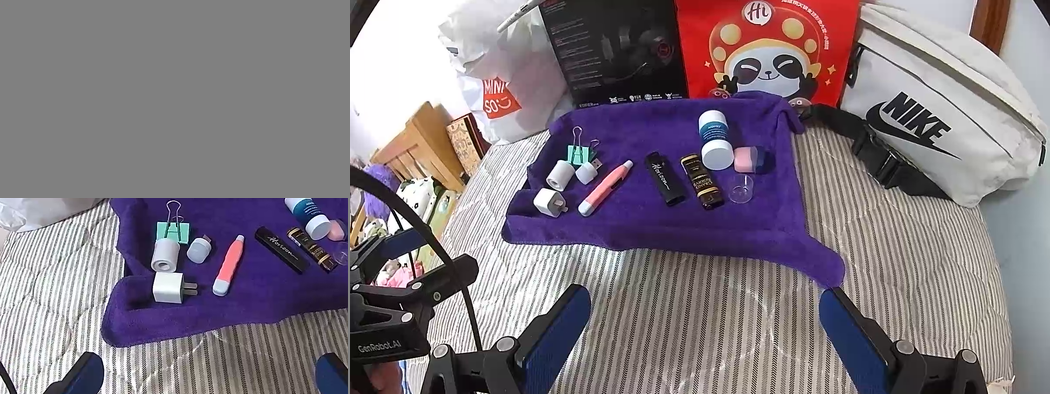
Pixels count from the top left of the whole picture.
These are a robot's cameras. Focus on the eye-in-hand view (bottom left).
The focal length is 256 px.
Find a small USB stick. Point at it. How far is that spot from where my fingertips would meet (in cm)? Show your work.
Where the fingertips would meet: pixel (209, 347), depth: about 13.1 cm
Small USB stick: pixel (199, 250), depth: about 29.3 cm
Ahead = object depth - fingertip depth = 29.3 - 13.1 = 16.2 cm
Right of the fingertips: about -1.1 cm
Down from the fingertips: about -7.1 cm
Distance = sqrt(ahead^2 + right^2 + down^2) = sqrt(16.2^2 + (-1.1)^2 + (-7.1)^2) = 17.7 cm
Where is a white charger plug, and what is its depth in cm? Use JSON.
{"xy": [170, 287], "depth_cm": 25.4}
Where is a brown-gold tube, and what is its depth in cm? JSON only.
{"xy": [312, 250], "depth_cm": 30.9}
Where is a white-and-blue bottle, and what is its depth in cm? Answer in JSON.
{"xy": [307, 213], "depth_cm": 31.9}
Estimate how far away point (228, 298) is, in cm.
27.7
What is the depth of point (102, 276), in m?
0.297
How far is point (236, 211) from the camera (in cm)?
35.8
